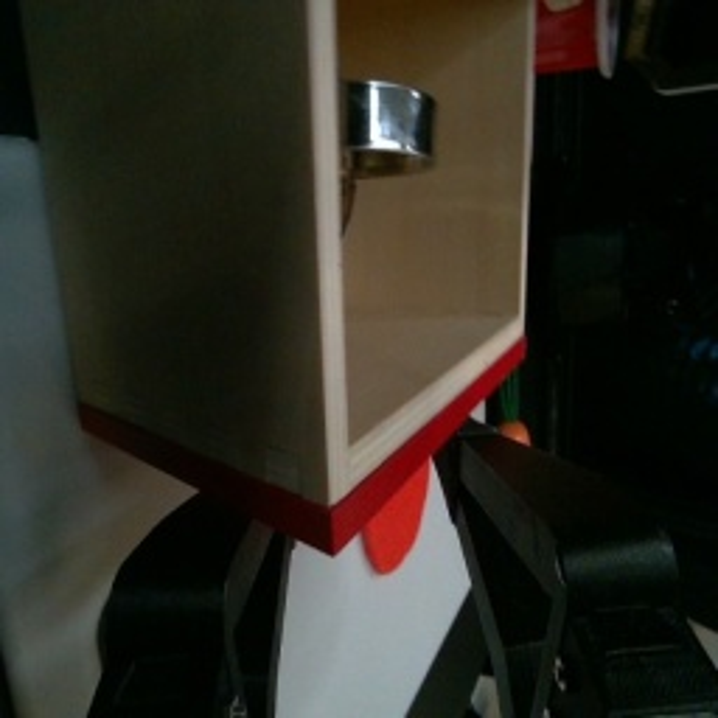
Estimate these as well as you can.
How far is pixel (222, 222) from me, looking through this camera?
Pixel (222, 222) sits about 7.1cm away.
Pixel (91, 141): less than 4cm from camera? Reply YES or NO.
NO
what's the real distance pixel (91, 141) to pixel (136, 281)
About 2.4cm.
